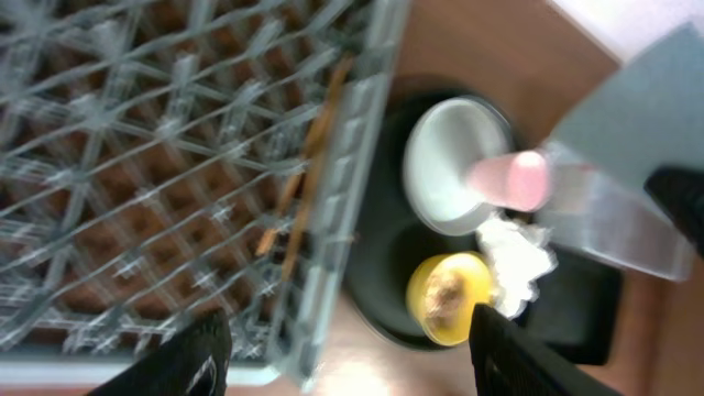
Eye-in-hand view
Give the lateral move that would center the gripper on the yellow bowl at [465, 263]. Round it.
Maybe 0.15 m to the right.
Identify whether the dishwasher rack at [162, 92] is left or right of the gripper in the image.
Going by the photo, left.
how much further does the gripper need to advance to be level with the dishwasher rack at [162, 92]
Round it.
0.26 m in the pointing direction.
Forward distance along the tool axis, fingertips to the yellow bowl at [465, 263]? Round it.
Approx. 0.33 m.
